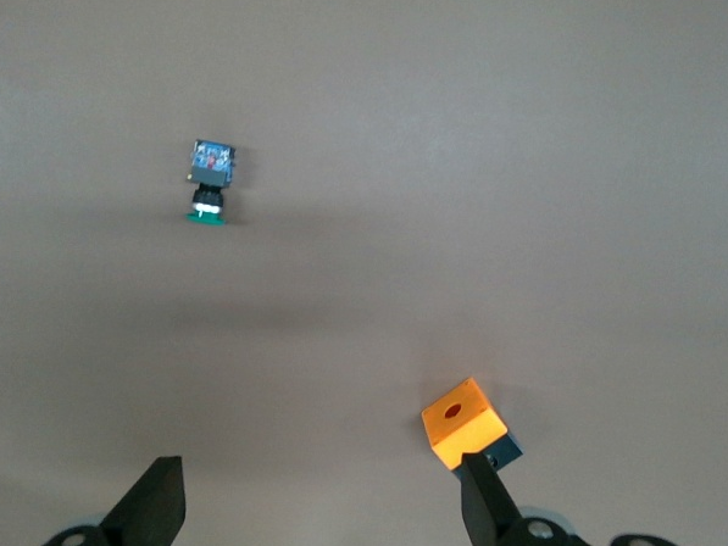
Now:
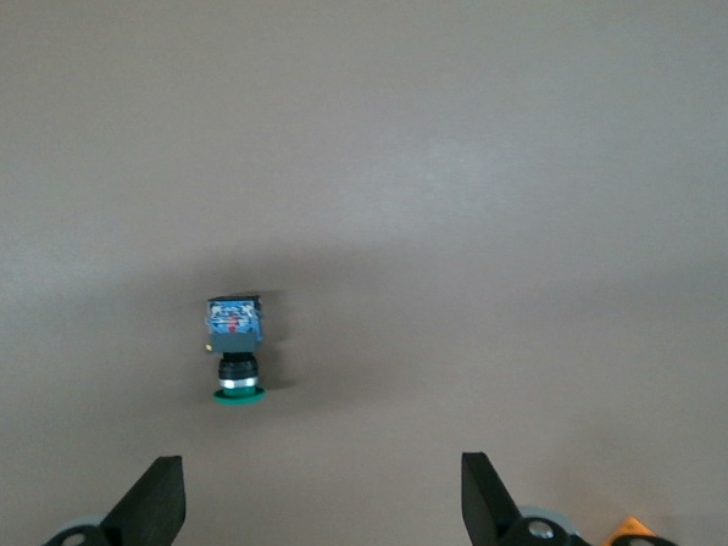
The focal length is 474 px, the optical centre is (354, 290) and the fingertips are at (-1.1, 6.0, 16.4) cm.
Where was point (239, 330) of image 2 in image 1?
[214, 168]
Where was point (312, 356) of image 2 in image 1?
[266, 205]
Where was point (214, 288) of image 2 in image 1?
[201, 133]
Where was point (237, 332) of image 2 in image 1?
[213, 169]
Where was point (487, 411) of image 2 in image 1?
[385, 275]
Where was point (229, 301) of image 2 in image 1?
[212, 144]
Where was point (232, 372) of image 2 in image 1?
[203, 198]
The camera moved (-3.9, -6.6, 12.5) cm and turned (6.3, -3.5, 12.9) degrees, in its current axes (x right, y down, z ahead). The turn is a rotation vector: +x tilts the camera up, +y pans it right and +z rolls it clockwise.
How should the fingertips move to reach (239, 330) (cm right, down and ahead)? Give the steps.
Match in image 1: (214, 168)
Lens distortion: small
Corrected for the turn = (214, 168) rotated by (-6.3, 3.5, -12.9) degrees = (230, 253)
Shift in y = 253 - 330 = -77 px
Pixels from centre = 253 - 290 = -37 px
Depth = (focal length × move down - pixels from centre × move ahead) / shift = (474 × (-6.6) - (-37) × 12.5) / (-77) = (-3128.4 - (-462.5)) / (-77) = -2665.9 / (-77) = 34.6 cm
Right of the camera = (x - centre x) × depth / focal length = (239 - 354) × 34.6 / 474 = -8.4 cm
Down from the camera = (y - centre y) × depth / focal length = (330 - 290) × 34.6 / 474 = 2.9 cm
Offset = (right, down, depth) - fingertips = (-8.4, 2.9, 34.6) - (-1.1, 6.0, 16.4) = (-7.3, -3.1, 18.2) cm
Between the fingers? no
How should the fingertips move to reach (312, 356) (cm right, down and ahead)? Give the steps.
Match in image 1: (266, 205)
Lens distortion: small
Corrected for the turn = (266, 205) rotated by (-6.3, 3.5, -12.9) degrees = (286, 276)
Shift in y = 276 - 356 = -80 px
Pixels from centre = 276 - 290 = -14 px
Depth = (focal length × move down - pixels from centre × move ahead) / shift = (474 × (-6.6) - (-14) × 12.5) / (-80) = (-3128.4 - (-175)) / (-80) = -2953.4 / (-80) = 36.9 cm
Right of the camera = (x - centre x) × depth / focal length = (312 - 354) × 36.9 / 474 = -3.3 cm
Down from the camera = (y - centre y) × depth / focal length = (356 - 290) × 36.9 / 474 = 5.1 cm
Offset = (right, down, depth) - fingertips = (-3.3, 5.1, 36.9) - (-1.1, 6.0, 16.4) = (-2.2, -0.9, 20.5) cm
Between the fingers? no
